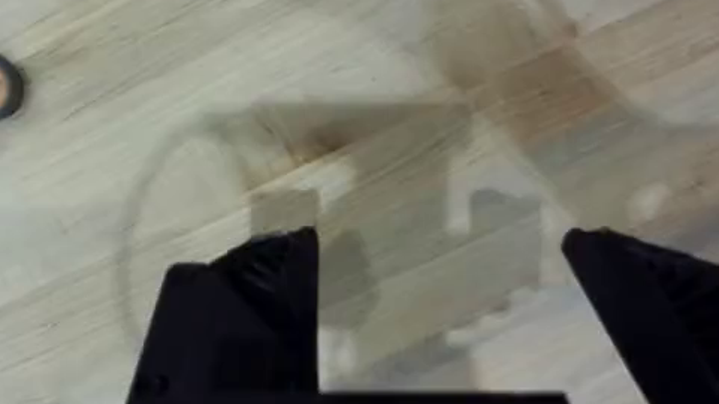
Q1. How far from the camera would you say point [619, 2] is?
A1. 363 millimeters

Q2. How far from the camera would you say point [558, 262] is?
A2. 368 millimeters

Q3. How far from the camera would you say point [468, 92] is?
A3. 358 millimeters

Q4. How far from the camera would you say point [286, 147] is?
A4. 351 millimeters

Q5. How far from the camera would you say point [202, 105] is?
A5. 345 millimeters

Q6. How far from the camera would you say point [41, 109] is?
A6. 337 millimeters

